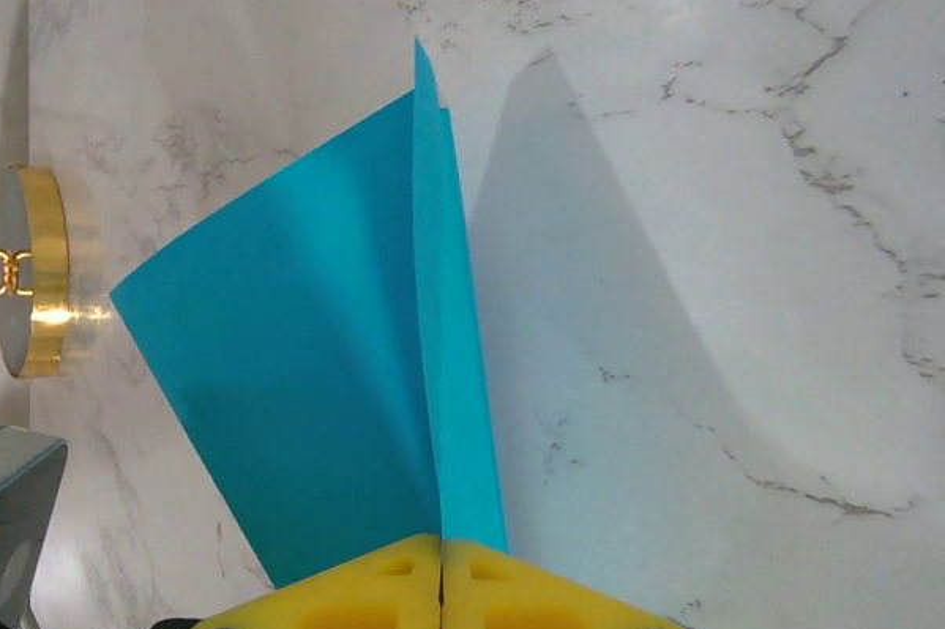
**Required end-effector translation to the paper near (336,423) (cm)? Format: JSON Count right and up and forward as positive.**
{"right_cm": -2.1, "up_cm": 0.5, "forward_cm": 3.2}

